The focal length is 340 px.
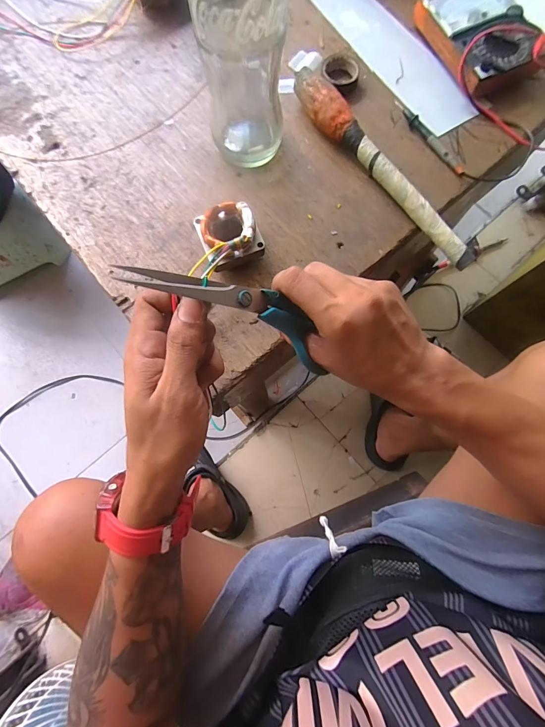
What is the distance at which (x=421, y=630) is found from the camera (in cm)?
26.6

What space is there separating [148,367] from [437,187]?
387 millimetres

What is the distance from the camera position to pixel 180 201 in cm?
39.3

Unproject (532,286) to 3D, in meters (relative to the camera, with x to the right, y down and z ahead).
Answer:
(0.509, -0.150, 0.659)

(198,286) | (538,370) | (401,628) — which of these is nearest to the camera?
(198,286)

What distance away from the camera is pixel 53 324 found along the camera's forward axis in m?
1.05

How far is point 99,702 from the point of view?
9.36 inches

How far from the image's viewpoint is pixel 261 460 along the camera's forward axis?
0.79 metres

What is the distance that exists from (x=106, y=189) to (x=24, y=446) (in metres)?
0.92

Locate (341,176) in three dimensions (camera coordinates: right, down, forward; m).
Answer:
(0.081, -0.220, 0.396)

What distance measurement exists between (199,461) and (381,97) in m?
0.69

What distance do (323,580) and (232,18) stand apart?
0.52m

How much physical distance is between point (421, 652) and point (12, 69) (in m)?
0.76

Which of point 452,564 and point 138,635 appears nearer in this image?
point 138,635

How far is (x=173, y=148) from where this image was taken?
1.334 feet

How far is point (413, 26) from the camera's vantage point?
17.48 inches

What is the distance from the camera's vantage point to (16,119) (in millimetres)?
417

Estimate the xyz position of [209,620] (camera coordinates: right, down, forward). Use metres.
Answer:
(-0.064, 0.259, 0.339)

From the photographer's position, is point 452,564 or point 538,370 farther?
point 452,564

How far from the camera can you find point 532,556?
34.0 cm

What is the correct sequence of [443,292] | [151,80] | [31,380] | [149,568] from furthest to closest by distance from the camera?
[31,380] > [443,292] > [151,80] > [149,568]

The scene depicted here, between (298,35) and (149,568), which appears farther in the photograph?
(298,35)
